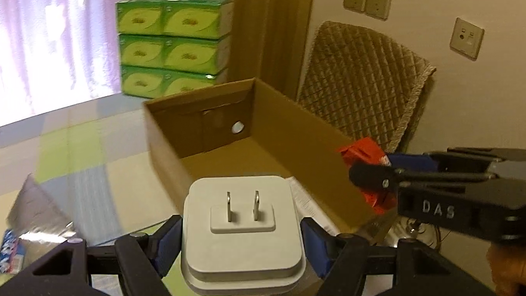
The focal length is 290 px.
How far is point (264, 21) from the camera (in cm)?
85.9
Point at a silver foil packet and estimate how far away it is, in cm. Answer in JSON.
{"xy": [36, 214], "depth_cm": 31.4}
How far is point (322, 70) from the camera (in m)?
0.904
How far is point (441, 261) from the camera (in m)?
0.071
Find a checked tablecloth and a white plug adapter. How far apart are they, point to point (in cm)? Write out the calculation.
Checked tablecloth: pixel (76, 152), depth ≈ 50.6 cm
White plug adapter: pixel (242, 234), depth ≈ 12.8 cm
Difference in the image plane ≈ 33.6 cm
Depth difference = 50.6 - 12.8 = 37.8 cm
Total distance = √(difference in the image plane² + depth difference²) = √(33.6² + 37.8²) = 50.6 cm
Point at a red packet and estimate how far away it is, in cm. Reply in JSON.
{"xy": [364, 152], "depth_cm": 21.4}
